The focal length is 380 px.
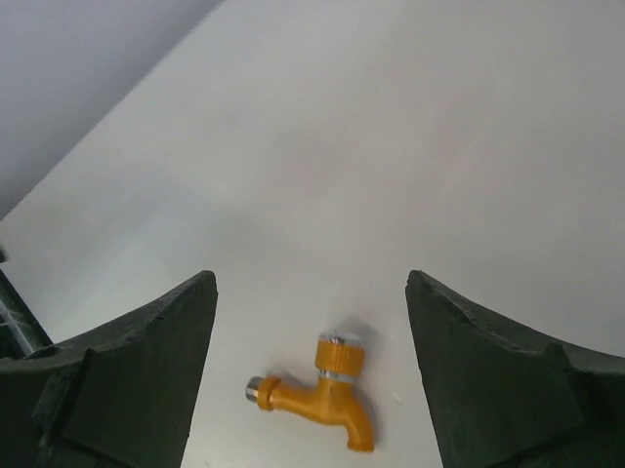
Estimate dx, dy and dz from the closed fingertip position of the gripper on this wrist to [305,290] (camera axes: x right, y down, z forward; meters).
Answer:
(-0.008, 0.037, 0.218)

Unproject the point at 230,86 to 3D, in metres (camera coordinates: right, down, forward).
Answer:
(-0.130, -0.226, 0.582)

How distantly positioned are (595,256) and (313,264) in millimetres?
237

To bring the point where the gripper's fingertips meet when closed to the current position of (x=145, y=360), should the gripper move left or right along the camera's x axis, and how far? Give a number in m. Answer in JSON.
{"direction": "left", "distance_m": 0.036}

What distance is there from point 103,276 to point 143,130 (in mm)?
254

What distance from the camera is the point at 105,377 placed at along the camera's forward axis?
0.226ft

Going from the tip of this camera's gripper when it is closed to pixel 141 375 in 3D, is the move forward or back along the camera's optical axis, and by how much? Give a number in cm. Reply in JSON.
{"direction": "back", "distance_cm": 6.6}

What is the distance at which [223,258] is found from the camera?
0.419 metres

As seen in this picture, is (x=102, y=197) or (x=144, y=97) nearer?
(x=102, y=197)

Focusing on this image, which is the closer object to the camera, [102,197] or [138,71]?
[102,197]

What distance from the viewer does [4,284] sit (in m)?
0.521

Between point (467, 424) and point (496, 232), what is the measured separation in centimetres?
27.6

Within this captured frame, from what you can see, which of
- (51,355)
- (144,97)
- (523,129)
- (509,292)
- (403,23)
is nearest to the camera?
(51,355)

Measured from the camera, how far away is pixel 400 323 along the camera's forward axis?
12.70 inches

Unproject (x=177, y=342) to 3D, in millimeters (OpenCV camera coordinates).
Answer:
(-38, 30, 105)

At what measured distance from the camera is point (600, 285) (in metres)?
0.288

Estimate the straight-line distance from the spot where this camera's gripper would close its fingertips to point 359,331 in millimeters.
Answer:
197

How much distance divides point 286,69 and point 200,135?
157mm

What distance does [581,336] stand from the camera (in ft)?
0.902

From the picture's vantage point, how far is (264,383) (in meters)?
0.312

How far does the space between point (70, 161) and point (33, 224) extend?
0.122m

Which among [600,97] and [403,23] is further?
[403,23]

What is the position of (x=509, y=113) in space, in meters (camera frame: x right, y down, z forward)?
(0.201, -0.125, 0.393)

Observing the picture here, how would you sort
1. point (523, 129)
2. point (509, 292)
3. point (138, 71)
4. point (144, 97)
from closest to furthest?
point (509, 292) < point (523, 129) < point (144, 97) < point (138, 71)

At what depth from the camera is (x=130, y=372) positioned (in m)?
0.078

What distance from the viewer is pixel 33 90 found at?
623 mm

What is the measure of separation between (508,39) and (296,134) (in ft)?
0.899
